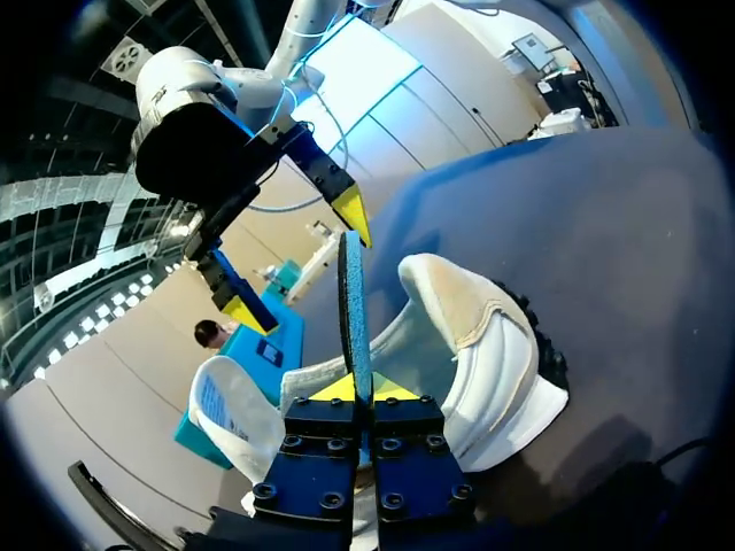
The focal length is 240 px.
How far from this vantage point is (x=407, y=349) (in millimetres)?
144

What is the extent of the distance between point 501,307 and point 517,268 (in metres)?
0.150

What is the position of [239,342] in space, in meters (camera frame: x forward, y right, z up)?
(0.361, -0.211, -0.103)

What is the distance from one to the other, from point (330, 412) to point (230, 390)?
0.070 meters

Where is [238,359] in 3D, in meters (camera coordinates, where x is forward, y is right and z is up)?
(0.324, -0.195, -0.121)

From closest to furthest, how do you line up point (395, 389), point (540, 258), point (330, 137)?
point (395, 389) → point (540, 258) → point (330, 137)

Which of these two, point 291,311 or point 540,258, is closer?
point 540,258

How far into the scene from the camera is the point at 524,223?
23.3 centimetres

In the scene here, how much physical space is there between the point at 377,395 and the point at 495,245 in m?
0.237

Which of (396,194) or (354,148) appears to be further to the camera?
(354,148)

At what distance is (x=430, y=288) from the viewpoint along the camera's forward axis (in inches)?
3.55

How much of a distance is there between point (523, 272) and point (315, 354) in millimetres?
381

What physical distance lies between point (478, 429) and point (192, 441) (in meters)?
0.523

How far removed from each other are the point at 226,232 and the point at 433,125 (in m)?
2.220

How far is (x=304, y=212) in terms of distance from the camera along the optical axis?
2086 millimetres

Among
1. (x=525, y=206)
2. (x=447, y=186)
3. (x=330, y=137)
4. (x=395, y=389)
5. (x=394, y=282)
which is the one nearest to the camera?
(x=395, y=389)

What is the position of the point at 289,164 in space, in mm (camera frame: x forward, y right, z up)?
(1878, -658, 1019)

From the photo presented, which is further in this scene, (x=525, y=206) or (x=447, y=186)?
(x=447, y=186)

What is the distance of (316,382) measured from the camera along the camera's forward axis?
0.469 feet

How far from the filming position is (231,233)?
6.995ft

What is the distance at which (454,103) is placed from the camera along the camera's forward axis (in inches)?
67.61

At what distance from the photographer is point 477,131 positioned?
71.79 inches

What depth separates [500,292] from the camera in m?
0.099
